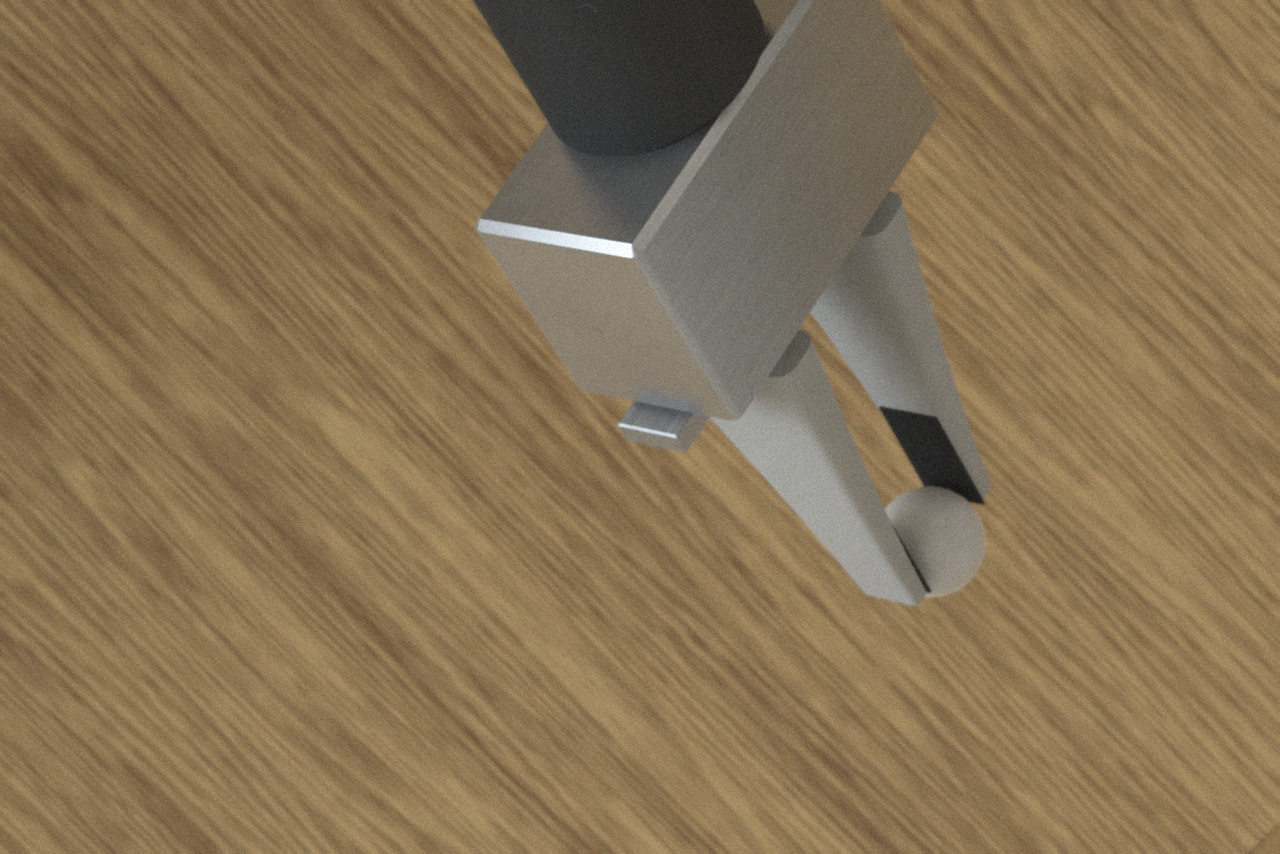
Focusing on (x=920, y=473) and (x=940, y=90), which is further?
(x=940, y=90)

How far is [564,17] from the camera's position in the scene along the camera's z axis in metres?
0.741

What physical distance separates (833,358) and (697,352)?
0.446 metres

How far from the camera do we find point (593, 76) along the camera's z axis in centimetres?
75.3

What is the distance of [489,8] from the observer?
2.458ft

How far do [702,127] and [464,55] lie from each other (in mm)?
456

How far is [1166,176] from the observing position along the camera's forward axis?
3.989 ft

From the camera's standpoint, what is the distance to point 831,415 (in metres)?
0.822

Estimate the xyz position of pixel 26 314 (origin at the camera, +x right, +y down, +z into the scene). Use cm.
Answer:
(-20.1, -3.7, 121.7)

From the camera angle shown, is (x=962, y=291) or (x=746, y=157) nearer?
(x=746, y=157)

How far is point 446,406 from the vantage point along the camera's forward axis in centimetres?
121.7

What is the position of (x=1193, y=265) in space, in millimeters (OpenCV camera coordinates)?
(181, -53, 1216)

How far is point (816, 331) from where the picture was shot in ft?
3.992

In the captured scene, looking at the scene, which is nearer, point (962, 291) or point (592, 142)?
point (592, 142)

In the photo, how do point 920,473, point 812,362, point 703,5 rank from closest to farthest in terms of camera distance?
point 703,5 → point 812,362 → point 920,473

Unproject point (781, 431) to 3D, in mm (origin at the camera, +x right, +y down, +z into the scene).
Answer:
(31, 1, 827)

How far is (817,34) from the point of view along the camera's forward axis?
30.98 inches

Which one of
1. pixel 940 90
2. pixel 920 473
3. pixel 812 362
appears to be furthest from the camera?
pixel 940 90

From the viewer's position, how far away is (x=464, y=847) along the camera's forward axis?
1.220m

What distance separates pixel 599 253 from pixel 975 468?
158 mm

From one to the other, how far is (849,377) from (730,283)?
44.2cm

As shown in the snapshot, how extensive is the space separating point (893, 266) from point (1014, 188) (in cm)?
39.5

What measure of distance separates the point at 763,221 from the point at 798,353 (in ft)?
0.119
